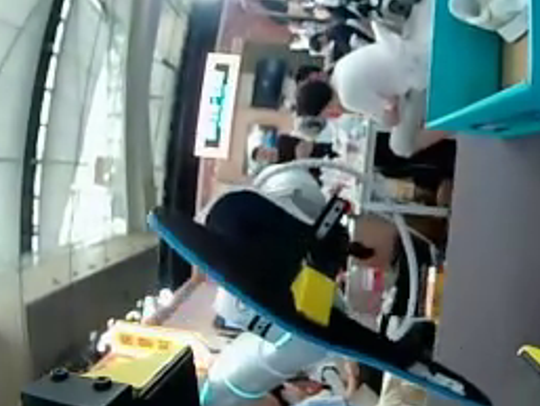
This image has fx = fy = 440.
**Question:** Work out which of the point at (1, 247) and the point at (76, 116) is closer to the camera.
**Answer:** The point at (1, 247)

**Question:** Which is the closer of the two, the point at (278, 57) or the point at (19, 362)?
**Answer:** The point at (19, 362)

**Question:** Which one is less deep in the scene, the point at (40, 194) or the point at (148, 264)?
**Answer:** The point at (40, 194)

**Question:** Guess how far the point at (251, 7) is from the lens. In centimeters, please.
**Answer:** 650cm

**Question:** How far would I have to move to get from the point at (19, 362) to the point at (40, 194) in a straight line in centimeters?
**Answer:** 224cm

